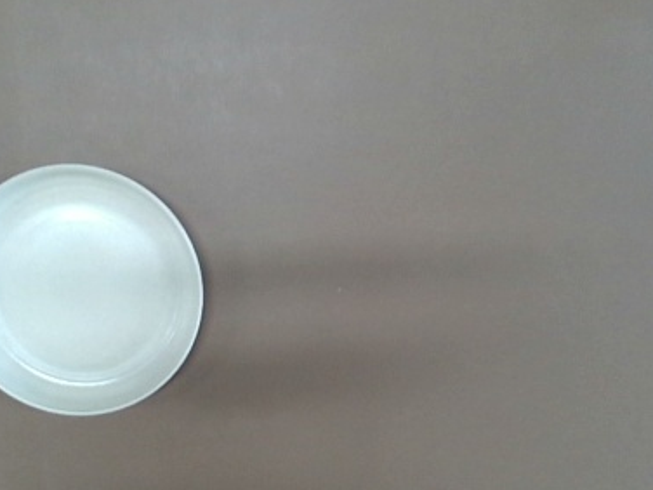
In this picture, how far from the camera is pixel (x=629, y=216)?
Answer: 22.4in.
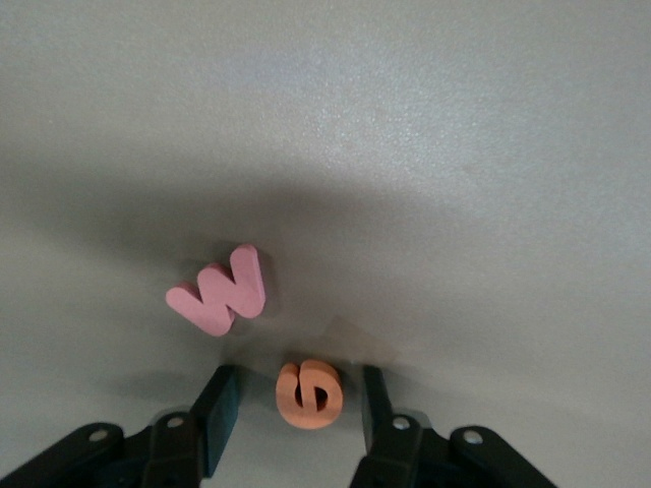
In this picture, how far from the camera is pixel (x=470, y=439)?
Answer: 4.1in.
